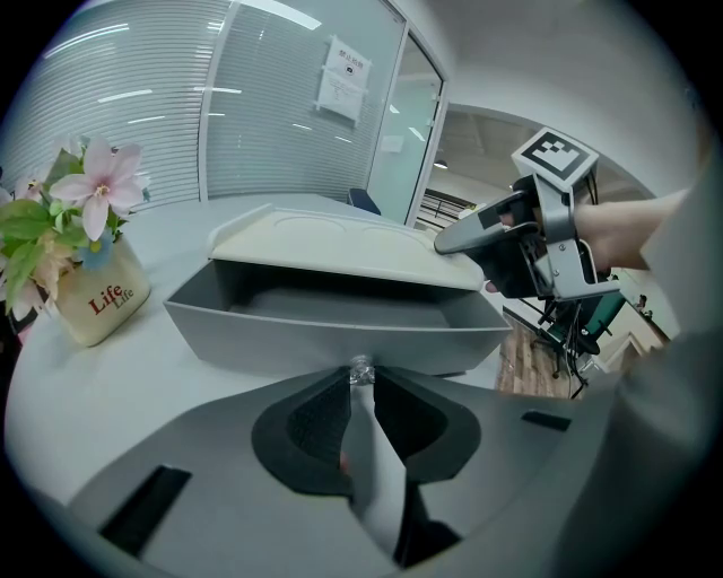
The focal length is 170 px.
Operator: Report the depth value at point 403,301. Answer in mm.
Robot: 205
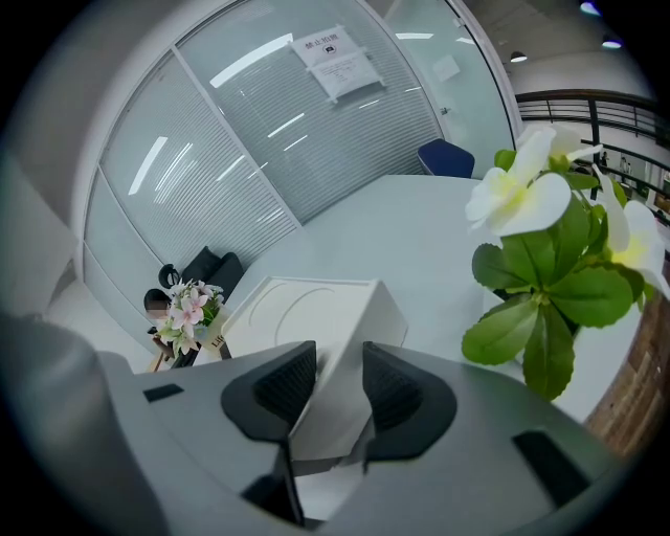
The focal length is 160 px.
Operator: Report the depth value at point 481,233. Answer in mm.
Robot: 184
